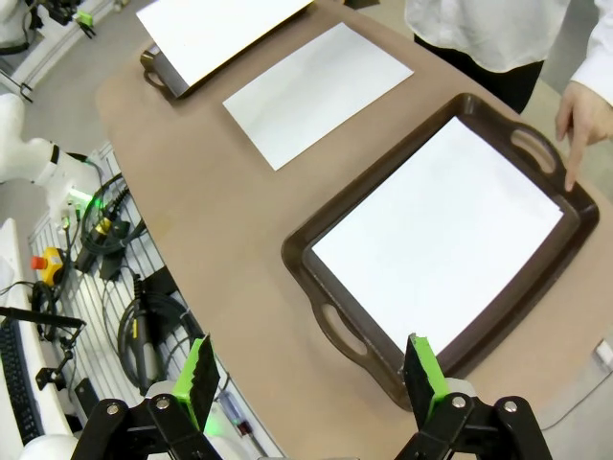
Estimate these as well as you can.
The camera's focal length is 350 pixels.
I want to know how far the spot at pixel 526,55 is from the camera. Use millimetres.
497
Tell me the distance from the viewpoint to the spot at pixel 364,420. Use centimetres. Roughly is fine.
40
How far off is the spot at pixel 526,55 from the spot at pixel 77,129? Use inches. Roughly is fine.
112
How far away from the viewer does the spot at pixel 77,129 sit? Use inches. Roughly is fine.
86
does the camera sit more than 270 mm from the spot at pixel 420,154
yes
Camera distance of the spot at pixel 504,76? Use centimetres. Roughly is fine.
63
